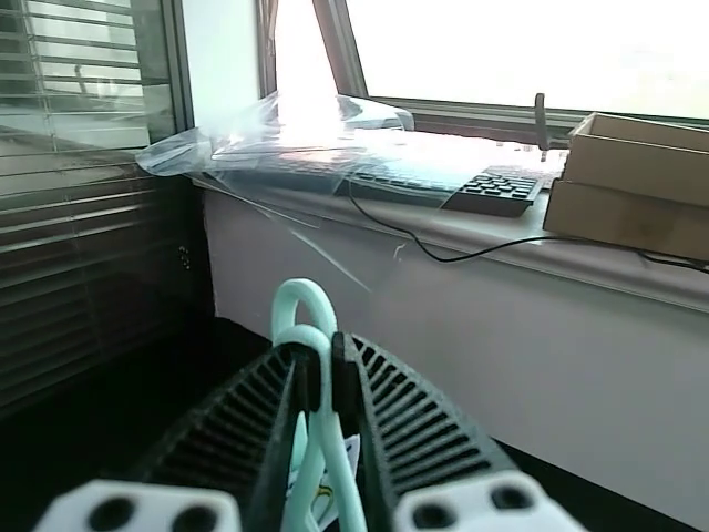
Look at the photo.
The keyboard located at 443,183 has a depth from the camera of 57.8 centimeters.
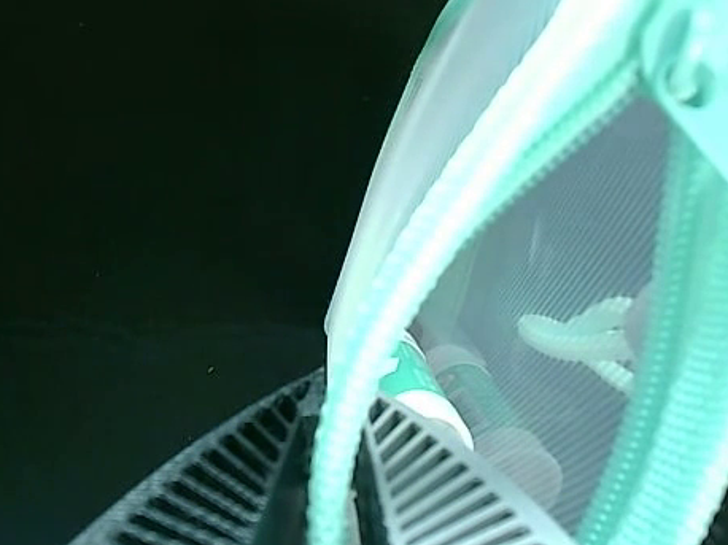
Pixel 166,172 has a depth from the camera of 27.1 centimeters.
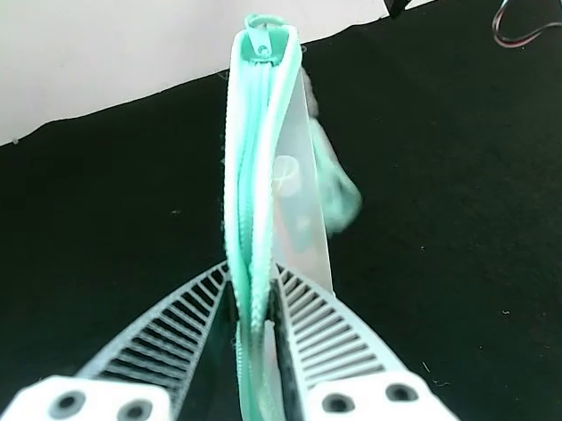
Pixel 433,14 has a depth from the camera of 52.9 centimeters.
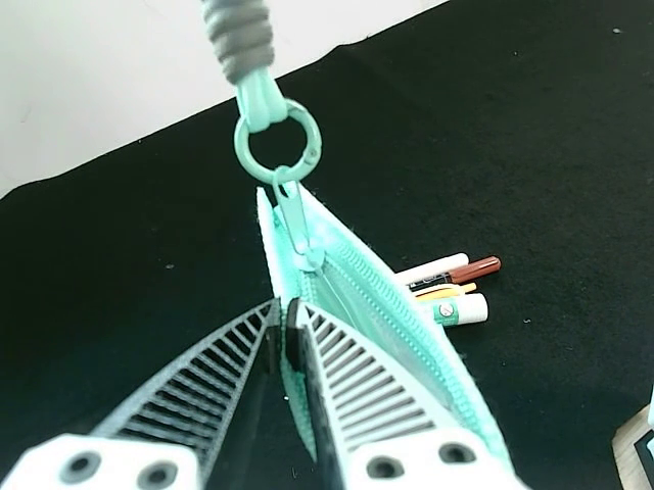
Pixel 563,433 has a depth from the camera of 30.1 centimeters.
